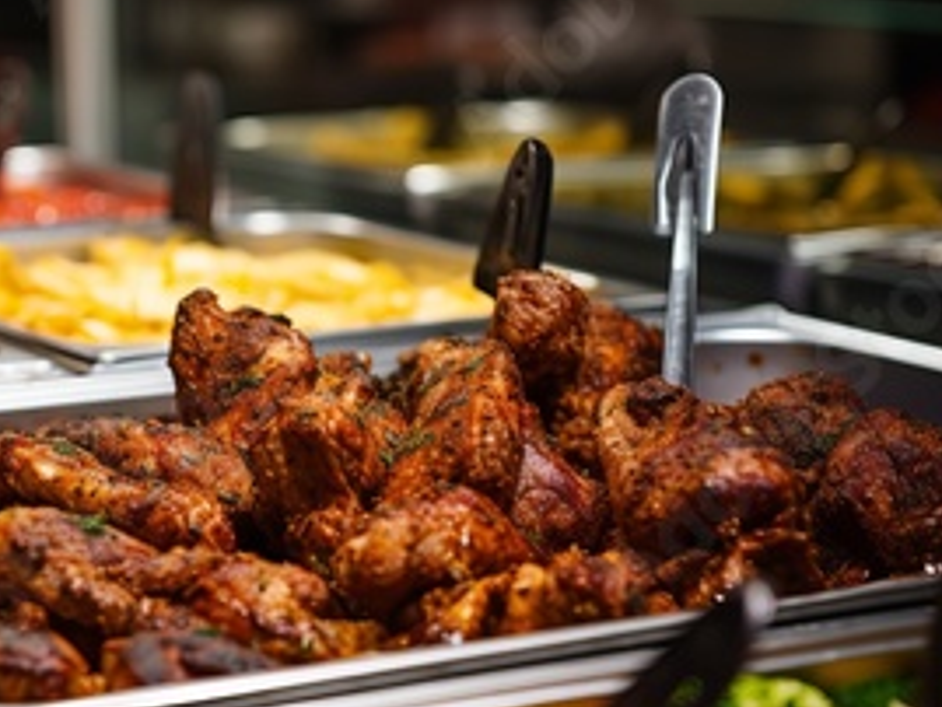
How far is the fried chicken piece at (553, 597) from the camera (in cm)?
197.9
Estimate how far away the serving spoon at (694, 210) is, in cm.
267.0
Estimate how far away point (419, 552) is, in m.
2.04
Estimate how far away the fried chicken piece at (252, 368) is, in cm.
250.6
